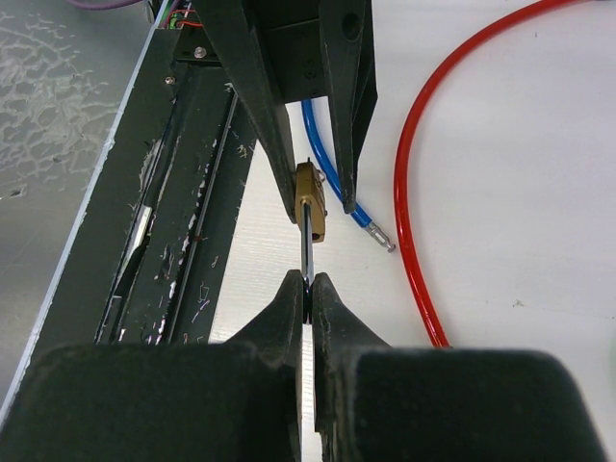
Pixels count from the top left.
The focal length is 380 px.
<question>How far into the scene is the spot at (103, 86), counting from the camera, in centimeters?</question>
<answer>45.0</answer>
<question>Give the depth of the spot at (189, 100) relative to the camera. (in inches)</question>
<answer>17.0</answer>
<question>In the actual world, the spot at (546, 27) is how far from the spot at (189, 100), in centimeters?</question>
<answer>41.0</answer>
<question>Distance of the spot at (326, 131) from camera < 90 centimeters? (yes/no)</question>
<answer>yes</answer>
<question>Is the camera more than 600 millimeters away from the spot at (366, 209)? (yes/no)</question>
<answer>no</answer>
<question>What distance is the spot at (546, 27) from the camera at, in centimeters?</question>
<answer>41.6</answer>
